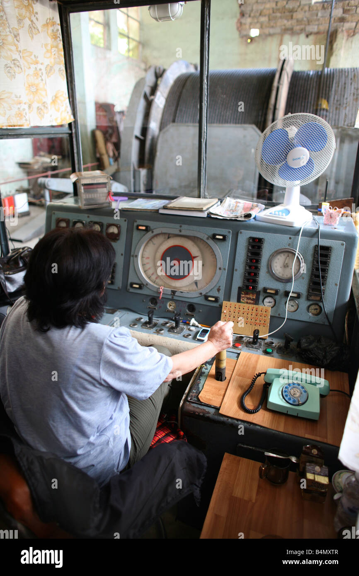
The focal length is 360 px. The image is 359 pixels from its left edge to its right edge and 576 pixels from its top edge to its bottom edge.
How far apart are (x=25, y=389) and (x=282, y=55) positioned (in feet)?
23.8

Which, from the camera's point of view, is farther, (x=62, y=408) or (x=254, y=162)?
(x=254, y=162)

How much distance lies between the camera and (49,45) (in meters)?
2.49

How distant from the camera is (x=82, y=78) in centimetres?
633

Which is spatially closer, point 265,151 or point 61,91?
point 265,151

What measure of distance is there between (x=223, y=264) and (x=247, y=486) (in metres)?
1.18

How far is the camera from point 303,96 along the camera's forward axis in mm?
4070

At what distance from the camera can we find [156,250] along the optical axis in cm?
230

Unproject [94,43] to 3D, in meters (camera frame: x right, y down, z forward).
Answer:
(-1.66, -4.76, 6.98)

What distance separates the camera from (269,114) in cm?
397

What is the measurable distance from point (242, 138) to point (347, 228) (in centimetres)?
239

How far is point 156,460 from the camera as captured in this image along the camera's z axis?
1.19 m

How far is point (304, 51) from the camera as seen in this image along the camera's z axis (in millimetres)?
7344

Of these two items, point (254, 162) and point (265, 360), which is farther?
point (254, 162)

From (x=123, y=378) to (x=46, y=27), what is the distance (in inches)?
99.6

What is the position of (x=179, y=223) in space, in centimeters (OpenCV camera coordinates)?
(0, -39, 218)

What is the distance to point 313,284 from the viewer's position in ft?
6.30

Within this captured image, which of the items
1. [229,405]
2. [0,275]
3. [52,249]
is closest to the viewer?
[52,249]

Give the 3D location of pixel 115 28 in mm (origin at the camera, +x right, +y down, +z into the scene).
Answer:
(-1340, -5390, 7473)

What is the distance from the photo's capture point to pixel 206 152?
243cm

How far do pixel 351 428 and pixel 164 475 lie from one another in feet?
1.98

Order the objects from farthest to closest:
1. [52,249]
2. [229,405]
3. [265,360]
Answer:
1. [265,360]
2. [229,405]
3. [52,249]

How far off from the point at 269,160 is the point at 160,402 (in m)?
1.41
